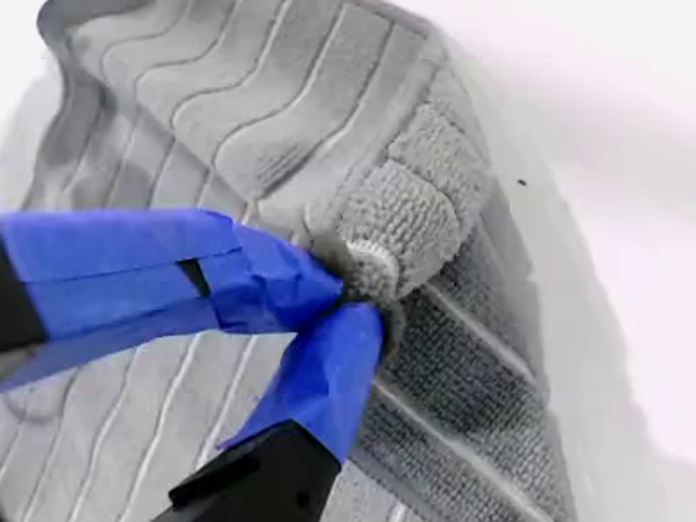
shallower of the towel at (x=235, y=70) and the surface at (x=449, y=61):
the surface at (x=449, y=61)
the surface at (x=479, y=333)/the surface at (x=207, y=18) farther from lens:
the surface at (x=207, y=18)
measured depth of the surface at (x=461, y=357):
173 mm
measured depth of the surface at (x=641, y=77):
172 mm
